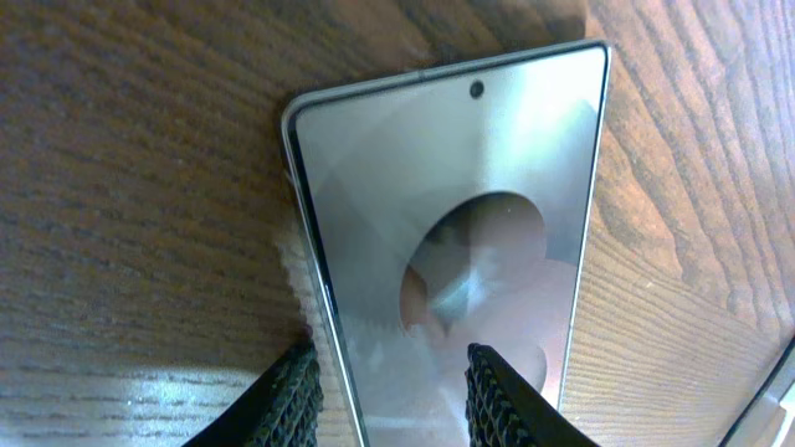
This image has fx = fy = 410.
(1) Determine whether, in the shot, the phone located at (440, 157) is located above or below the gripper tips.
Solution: above
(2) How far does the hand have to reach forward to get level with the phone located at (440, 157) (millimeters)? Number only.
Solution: 9
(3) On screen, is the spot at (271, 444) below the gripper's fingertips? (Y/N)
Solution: Y
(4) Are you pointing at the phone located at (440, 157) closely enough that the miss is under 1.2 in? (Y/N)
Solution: N
